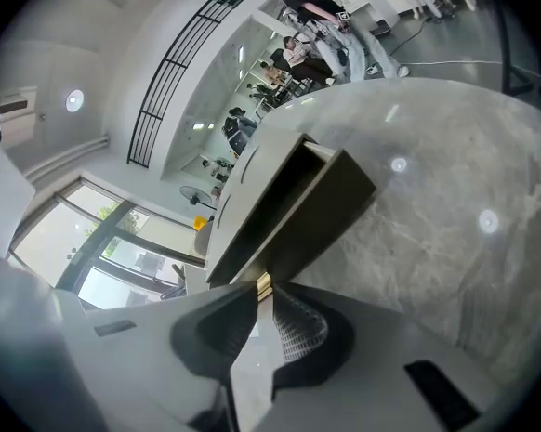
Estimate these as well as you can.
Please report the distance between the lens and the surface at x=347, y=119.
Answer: Maybe 13.9 cm.
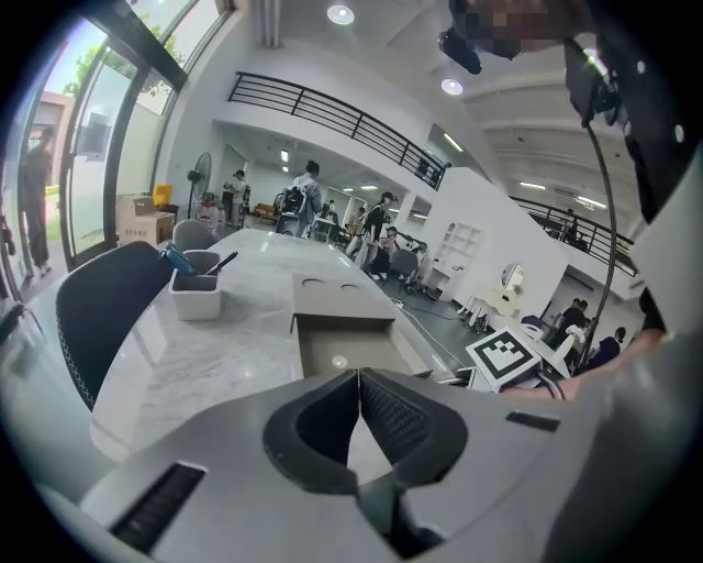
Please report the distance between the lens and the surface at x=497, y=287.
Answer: Maybe 276.6 cm.
